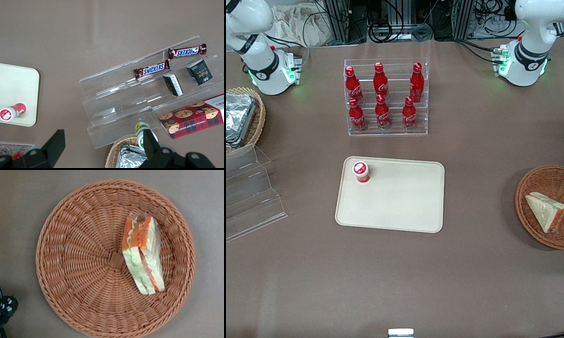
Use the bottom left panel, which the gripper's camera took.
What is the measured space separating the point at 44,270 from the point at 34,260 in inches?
2.29

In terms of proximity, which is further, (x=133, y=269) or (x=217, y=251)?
(x=217, y=251)

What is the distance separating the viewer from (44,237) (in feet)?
1.912

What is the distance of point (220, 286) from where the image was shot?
0.599 m

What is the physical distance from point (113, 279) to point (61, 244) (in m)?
0.121

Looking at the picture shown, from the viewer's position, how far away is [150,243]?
1.641 feet

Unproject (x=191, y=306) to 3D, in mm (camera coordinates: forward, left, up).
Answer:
(606, -163, -107)

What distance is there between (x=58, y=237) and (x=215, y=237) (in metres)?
0.304

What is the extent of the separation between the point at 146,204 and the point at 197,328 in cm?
26.7

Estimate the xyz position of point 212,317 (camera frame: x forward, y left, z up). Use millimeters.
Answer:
(602, -206, -130)

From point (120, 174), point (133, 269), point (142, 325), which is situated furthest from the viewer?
point (120, 174)

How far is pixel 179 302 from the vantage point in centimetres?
55.7

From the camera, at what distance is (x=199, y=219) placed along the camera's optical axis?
1.970 ft

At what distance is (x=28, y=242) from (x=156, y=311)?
11.29 inches

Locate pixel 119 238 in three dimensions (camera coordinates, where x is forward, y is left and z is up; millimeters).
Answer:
(602, -16, 29)

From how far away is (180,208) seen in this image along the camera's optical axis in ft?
1.980

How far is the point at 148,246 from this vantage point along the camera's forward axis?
18.99 inches

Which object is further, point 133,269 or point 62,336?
point 62,336

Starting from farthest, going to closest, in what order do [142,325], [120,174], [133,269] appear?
[120,174]
[142,325]
[133,269]

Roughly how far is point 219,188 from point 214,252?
124 mm

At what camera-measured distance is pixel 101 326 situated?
0.588m

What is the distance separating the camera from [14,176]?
0.635 m

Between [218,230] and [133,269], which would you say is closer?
[133,269]
